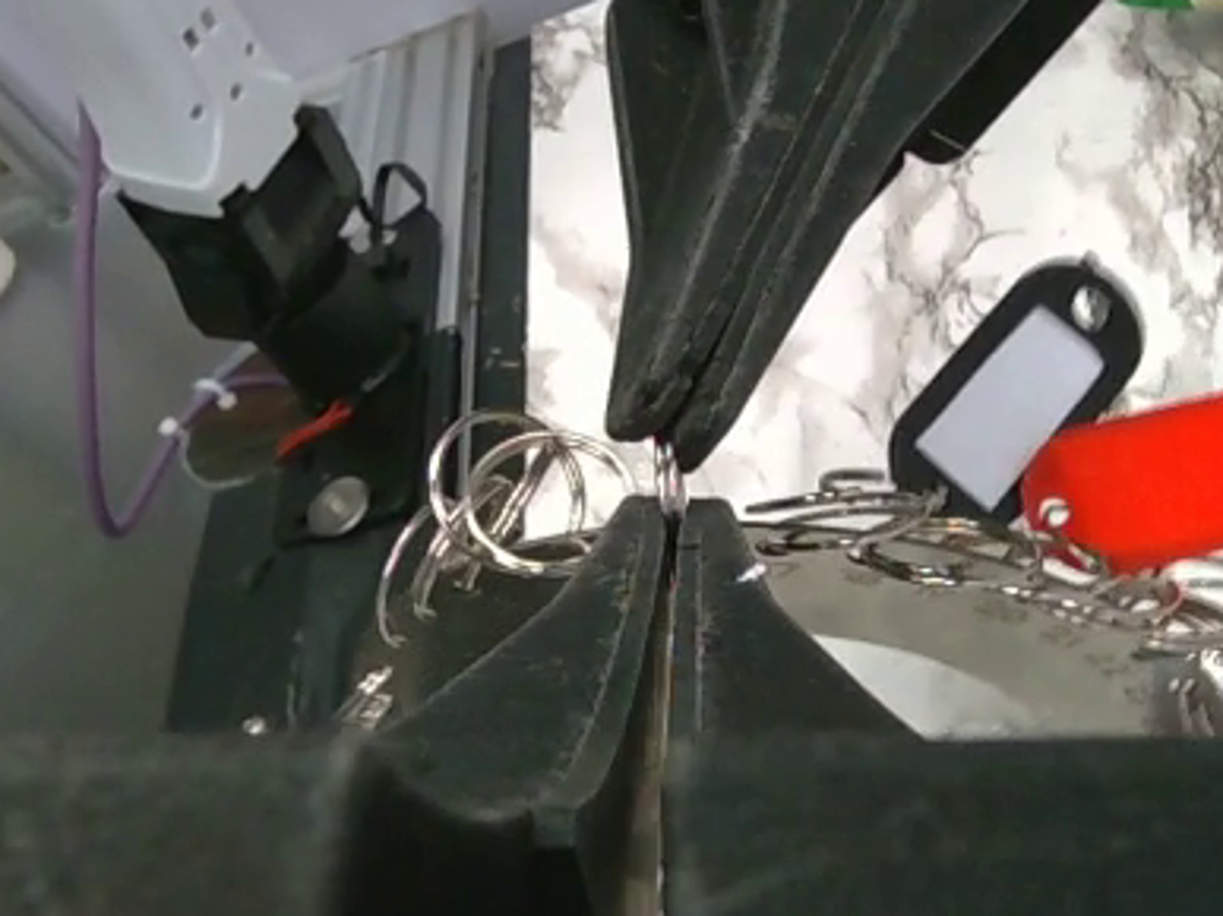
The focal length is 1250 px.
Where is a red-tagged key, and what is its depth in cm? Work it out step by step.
Position in the image: (1158, 488)
Edges: (1175, 406), (1209, 551)
Apparent span = sqrt((1209 - 1175)^2 + (551 - 406)^2) = 149 px
True span: about 2.1 cm
Depth = focal length * true span / apparent span = 1250 * 2.1 / 149 = 17.6 cm
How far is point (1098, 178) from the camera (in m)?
0.515
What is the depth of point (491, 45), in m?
0.800
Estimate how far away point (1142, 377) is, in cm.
44.6
